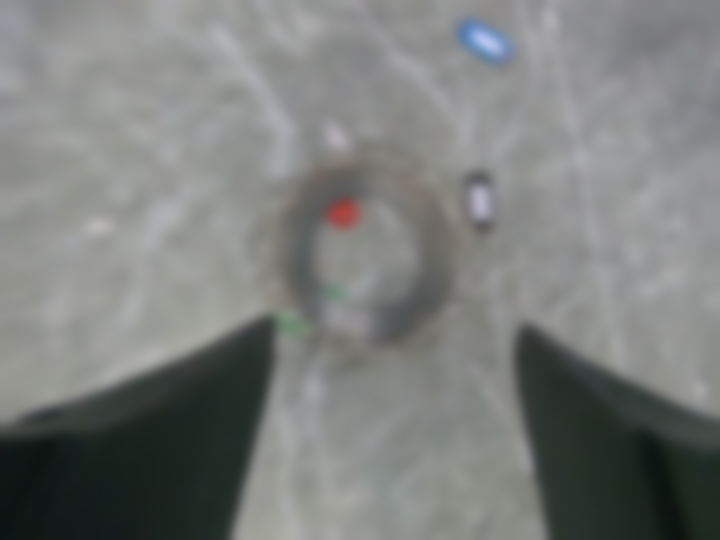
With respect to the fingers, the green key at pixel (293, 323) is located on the left.
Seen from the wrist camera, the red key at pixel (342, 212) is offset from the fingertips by 2.0 inches to the left.
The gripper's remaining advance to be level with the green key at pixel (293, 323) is 4.4 inches.
